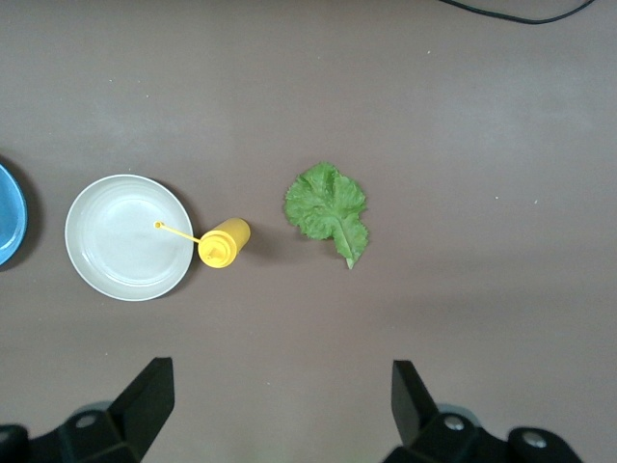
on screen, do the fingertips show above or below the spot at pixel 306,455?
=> above
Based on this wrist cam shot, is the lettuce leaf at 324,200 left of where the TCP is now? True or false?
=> false
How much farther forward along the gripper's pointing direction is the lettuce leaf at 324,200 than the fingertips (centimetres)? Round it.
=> 42
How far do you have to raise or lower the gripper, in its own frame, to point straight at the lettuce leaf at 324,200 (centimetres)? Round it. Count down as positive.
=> -6
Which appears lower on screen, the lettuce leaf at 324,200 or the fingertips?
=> the fingertips
